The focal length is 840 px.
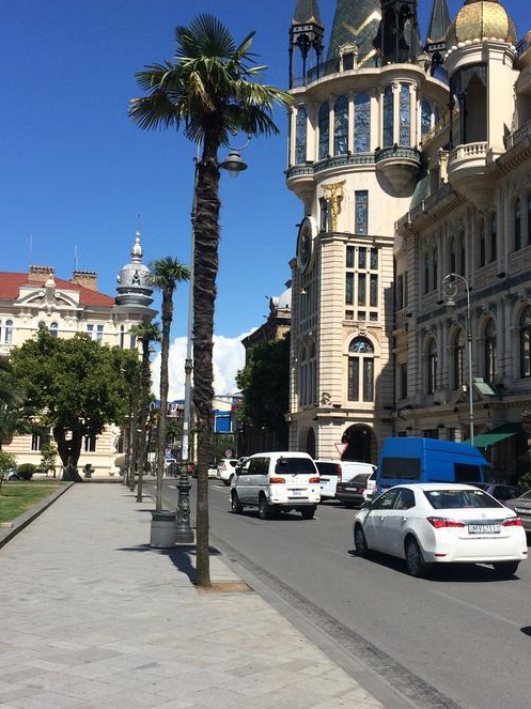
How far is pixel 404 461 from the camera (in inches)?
1159

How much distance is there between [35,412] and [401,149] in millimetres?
31308

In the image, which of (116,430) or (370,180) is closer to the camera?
(370,180)

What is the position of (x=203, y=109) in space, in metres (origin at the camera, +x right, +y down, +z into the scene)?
(-0.94, -3.71, 12.73)

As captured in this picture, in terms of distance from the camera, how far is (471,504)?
45.2 feet

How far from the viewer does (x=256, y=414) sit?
2865 inches

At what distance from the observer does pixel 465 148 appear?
39.3 metres

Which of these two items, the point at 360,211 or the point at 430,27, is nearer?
the point at 360,211

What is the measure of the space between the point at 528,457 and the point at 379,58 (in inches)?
1352

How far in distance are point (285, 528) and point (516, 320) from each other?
57.7 feet

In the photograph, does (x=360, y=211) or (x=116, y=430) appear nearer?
(x=360, y=211)

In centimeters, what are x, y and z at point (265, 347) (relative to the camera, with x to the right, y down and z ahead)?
(0, -66, 7350)

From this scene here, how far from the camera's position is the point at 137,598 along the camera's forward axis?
11.0 meters

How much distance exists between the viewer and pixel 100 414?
60.9 metres

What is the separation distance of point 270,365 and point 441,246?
27.2 m

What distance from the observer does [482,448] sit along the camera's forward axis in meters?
36.8

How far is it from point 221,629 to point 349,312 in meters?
47.5

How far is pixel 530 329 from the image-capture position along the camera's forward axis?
35.8 meters

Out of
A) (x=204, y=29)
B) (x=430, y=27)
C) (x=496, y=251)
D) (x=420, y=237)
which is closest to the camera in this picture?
(x=204, y=29)

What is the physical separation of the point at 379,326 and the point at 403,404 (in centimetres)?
613

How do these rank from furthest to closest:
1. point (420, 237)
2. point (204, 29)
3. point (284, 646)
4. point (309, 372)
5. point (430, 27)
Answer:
point (430, 27)
point (309, 372)
point (420, 237)
point (204, 29)
point (284, 646)

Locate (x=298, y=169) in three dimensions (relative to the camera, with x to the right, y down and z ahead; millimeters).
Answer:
(2369, -13217, 59879)

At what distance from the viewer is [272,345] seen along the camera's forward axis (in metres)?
72.0
